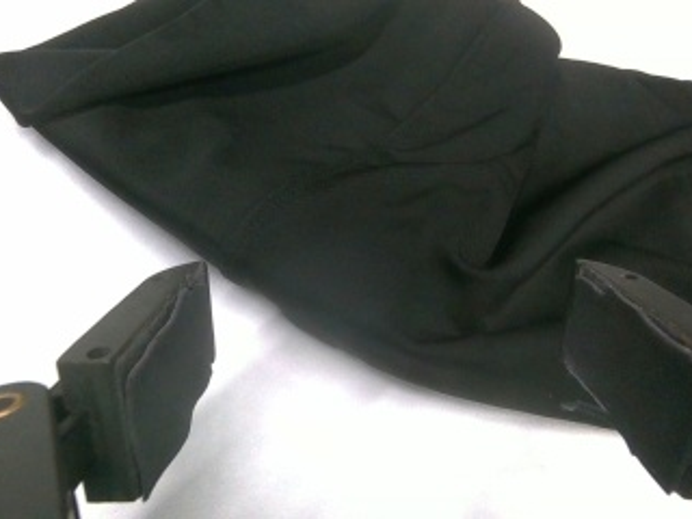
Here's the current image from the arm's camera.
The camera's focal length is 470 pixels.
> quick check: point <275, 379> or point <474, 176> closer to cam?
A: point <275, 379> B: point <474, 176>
A
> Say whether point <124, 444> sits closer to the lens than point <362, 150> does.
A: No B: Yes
B
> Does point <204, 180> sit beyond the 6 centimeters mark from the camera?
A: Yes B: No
A
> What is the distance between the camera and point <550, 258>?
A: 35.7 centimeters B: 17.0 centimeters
B
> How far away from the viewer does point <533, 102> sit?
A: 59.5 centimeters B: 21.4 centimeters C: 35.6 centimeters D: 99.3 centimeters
B
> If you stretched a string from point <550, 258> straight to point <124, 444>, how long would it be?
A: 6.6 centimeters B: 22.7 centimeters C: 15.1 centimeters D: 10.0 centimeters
C
